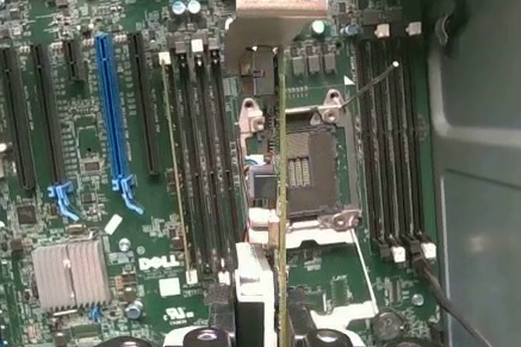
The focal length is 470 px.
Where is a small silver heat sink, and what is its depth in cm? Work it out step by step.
Location: (72, 272)
Edge pixels: (36, 279), (106, 268)
Span in pixels = √((106 − 36)² + (279 − 268)²) = 71 px
True span ≈ 4.6 cm
Depth = focal length × true span ÷ span in pixels = 470 × 4.6 ÷ 71 = 30.5 cm
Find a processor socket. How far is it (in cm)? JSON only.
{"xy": [309, 159], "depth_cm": 31.0}
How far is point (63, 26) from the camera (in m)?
0.298
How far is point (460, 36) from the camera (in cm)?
27.3
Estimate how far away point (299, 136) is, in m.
0.308
